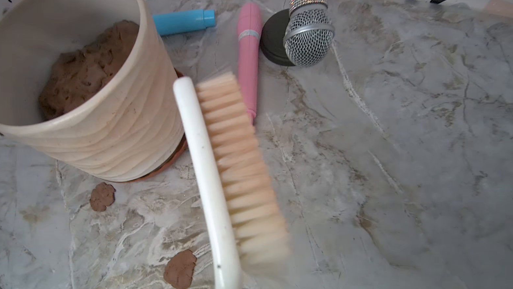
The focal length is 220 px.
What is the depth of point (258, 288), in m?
0.286
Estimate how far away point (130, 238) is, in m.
0.334
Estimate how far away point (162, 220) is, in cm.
33.4
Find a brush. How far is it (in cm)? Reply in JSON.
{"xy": [246, 225], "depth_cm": 9.0}
